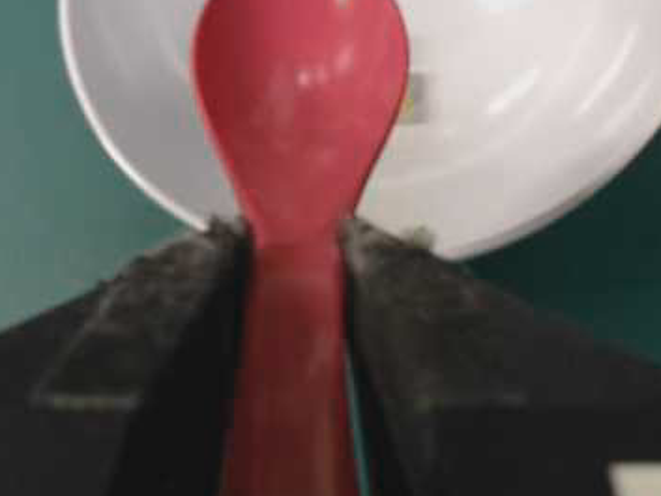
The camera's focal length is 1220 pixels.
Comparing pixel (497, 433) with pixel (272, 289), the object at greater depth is pixel (272, 289).
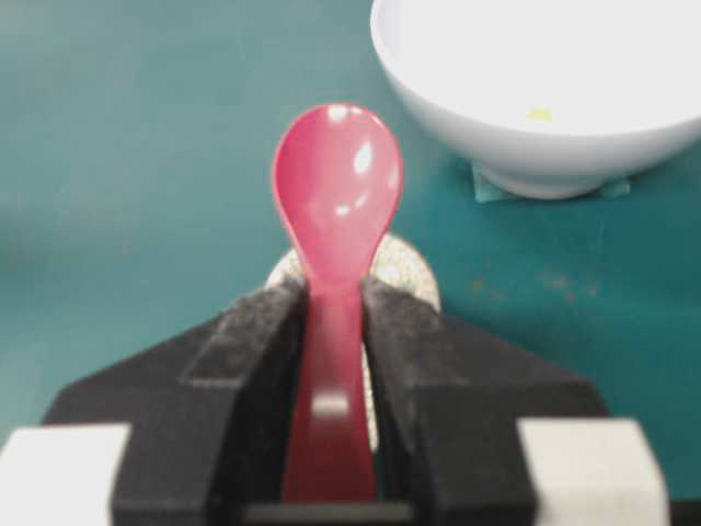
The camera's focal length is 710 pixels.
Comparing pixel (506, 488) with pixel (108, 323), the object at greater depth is pixel (108, 323).
